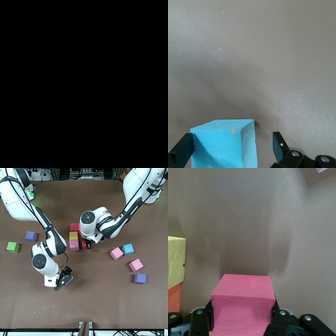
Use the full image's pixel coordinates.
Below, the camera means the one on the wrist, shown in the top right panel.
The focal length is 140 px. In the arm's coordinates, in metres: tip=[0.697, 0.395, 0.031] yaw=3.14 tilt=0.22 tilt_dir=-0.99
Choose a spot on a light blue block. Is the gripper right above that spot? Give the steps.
Light blue block: pixel (222, 143)
Going straight down, the gripper lands at: (233, 133)
Error right in the picture ≈ -0.005 m
Error up in the picture ≈ -0.001 m
Picture right, in the arm's axes = (cos(yaw), sin(yaw)) = (cos(3.14), sin(3.14)) = (-1.000, 0.002)
Picture up, in the arm's axes = (-sin(yaw), cos(yaw)) = (-0.002, -1.000)
Move = error right × picture right + error up × picture up = -0.005 × (-1.000, 0.002) + (-0.001) × (-0.002, -1.000) = (0.005, 0.001) m
New position = tip + move = (0.697, 0.395) + (0.005, 0.001) = (0.702, 0.396) m
Distance to move = √(0.005² + 0.001²) = 0.005 m
Lined up (within 0.02 m)? 0.005 < 0.02, so yes
